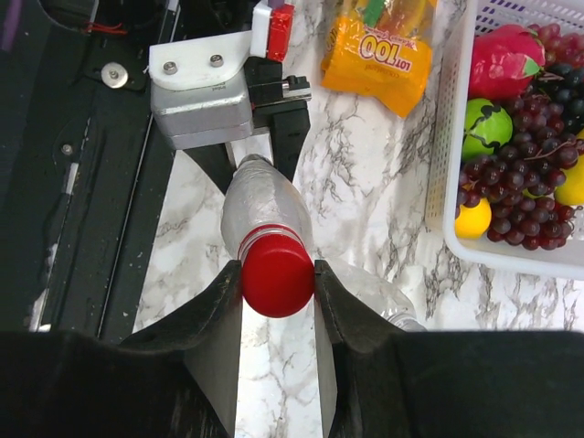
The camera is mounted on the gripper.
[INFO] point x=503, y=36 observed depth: 17.0 inches.
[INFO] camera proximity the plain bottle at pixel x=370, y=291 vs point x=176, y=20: The plain bottle at pixel x=370, y=291.
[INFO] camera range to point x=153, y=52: 6.3 inches.
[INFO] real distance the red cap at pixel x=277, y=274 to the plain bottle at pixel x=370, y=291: 7.7 inches.
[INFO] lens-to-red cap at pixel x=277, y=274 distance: 5.6 inches.
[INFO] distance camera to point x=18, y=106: 15.7 inches.
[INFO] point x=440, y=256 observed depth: 19.9 inches.
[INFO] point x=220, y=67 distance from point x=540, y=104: 17.8 inches.
